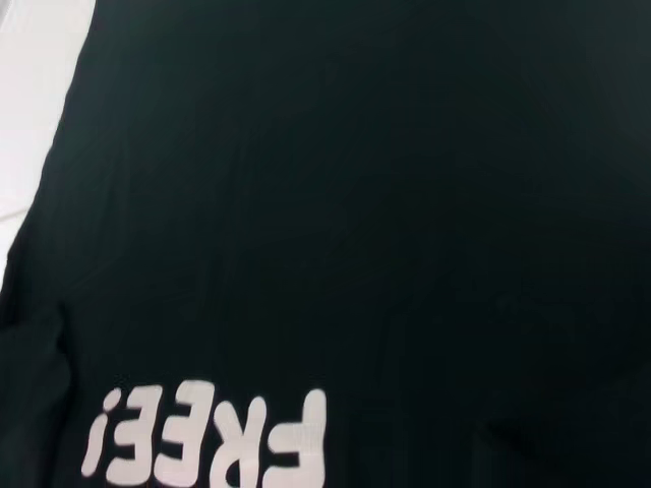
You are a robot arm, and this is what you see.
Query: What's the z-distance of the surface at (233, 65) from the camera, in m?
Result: 0.455 m
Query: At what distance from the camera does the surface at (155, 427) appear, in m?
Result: 0.350 m
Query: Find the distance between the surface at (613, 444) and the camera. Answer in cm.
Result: 21.0 cm
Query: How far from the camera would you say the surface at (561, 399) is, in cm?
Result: 22.6 cm
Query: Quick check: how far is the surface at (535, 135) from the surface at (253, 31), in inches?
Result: 10.1 in
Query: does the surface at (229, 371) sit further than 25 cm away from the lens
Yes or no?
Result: Yes
